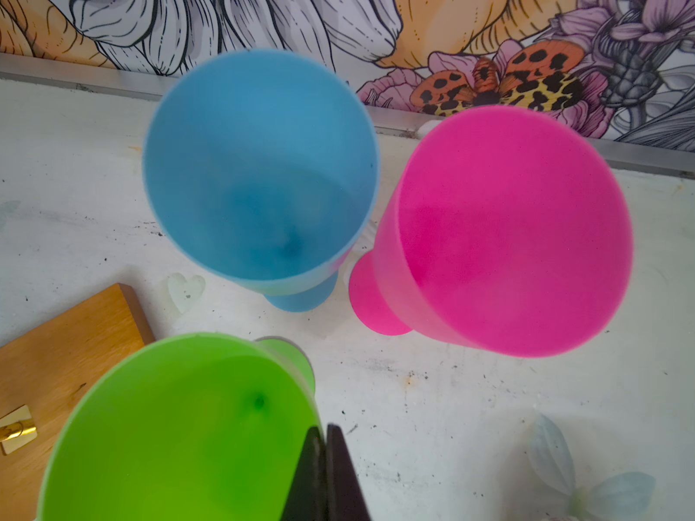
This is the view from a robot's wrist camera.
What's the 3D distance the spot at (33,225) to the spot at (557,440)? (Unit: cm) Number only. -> 49.1
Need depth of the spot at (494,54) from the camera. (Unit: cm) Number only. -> 26.7
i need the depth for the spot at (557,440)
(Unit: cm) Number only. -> 25.1
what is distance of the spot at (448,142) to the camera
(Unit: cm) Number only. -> 12.1
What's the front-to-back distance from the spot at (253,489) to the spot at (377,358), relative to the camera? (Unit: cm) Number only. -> 12.7
